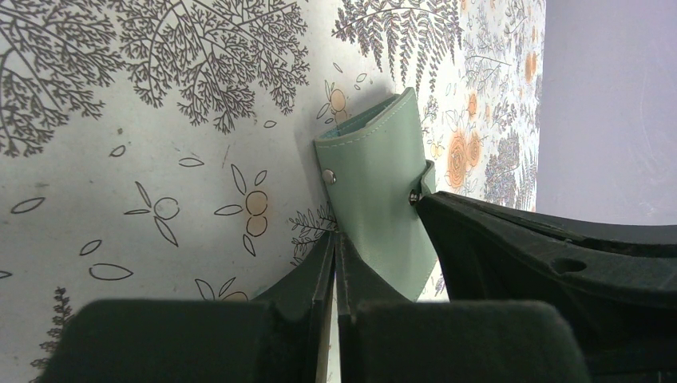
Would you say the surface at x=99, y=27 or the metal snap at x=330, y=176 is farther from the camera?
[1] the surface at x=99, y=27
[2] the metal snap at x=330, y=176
2

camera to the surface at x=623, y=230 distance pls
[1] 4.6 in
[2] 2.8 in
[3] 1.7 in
1

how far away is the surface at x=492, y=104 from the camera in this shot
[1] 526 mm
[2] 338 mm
2

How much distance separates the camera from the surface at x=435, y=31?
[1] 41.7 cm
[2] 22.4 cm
2

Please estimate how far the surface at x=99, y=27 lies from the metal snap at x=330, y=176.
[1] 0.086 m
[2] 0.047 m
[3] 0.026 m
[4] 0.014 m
1

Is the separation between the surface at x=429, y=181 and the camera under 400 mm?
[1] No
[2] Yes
2

